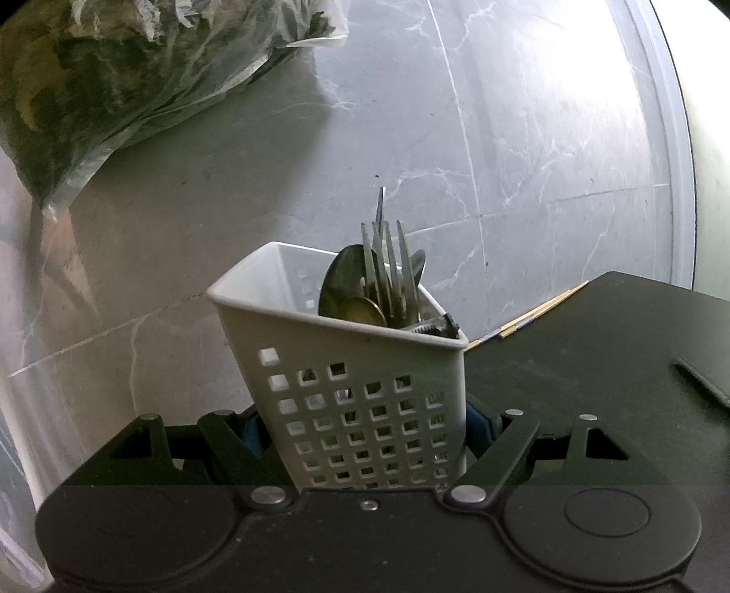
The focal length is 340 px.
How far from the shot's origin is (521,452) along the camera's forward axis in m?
0.075

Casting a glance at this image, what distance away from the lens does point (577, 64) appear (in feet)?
1.179

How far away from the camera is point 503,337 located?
37.2 centimetres

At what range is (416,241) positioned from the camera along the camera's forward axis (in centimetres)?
32.5

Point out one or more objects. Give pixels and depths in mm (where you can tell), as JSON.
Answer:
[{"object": "white caddy", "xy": [356, 365], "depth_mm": 110}, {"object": "fork", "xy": [388, 265]}]

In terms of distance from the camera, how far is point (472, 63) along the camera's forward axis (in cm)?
29.6

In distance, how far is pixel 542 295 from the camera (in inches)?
16.62

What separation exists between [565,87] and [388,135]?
32.8 cm

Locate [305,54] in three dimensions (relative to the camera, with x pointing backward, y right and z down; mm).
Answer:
(-232, -56, -229)

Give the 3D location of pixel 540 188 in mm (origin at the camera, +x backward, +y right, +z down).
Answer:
(-377, 218, -163)

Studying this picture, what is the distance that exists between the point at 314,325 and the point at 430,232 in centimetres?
25.1

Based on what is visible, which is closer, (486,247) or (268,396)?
(268,396)

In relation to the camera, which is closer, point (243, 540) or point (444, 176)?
point (243, 540)

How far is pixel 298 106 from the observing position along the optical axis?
0.809ft

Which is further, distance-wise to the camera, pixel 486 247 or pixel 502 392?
pixel 486 247

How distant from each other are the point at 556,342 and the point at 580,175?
10.57 inches

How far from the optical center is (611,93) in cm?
40.6

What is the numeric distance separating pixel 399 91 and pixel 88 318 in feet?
1.146
